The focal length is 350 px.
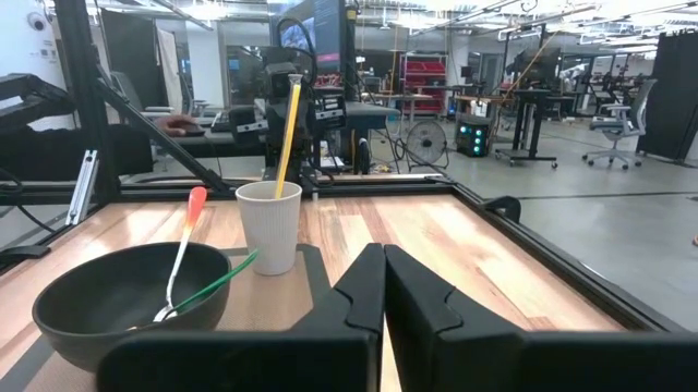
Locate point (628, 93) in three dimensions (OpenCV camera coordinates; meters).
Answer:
(3.800, -1.420, 4.773)

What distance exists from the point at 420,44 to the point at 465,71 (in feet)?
2.468

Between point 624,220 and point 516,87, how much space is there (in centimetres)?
192.6

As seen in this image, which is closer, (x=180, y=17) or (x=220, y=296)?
(x=220, y=296)

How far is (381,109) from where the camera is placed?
3.920 ft

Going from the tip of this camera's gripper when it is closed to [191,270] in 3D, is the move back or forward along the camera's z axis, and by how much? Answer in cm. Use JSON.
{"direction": "forward", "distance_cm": 25.7}

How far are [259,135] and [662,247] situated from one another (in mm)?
2942

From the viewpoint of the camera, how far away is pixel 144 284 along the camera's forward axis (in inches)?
13.99

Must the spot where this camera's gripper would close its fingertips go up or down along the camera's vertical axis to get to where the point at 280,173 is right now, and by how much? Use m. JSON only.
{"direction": "up", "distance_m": 0.047}

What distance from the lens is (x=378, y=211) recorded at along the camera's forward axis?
675mm

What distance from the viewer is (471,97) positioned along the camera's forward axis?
180.03 inches

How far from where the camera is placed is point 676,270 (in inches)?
82.44

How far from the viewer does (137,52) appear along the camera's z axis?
3465 millimetres

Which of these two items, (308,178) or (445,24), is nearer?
(308,178)

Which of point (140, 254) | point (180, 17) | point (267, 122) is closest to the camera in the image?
point (140, 254)

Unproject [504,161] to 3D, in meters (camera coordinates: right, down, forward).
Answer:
(2.031, -0.467, 4.637)

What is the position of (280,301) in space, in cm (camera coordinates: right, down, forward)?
(-7.9, 11.9, 40.4)

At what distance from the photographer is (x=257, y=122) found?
0.559 m

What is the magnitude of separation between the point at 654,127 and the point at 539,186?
7.140 ft

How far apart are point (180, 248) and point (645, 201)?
409.5 cm

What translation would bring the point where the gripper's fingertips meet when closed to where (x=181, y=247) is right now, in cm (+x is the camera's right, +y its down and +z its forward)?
(-18.5, 3.4, 25.5)

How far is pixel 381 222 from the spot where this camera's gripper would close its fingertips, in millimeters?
517

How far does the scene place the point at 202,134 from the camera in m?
1.054

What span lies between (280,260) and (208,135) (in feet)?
2.452

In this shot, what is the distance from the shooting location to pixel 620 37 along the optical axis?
4.826m

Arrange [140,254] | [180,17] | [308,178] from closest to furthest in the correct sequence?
[140,254] < [308,178] < [180,17]

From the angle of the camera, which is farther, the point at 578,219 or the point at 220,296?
the point at 578,219
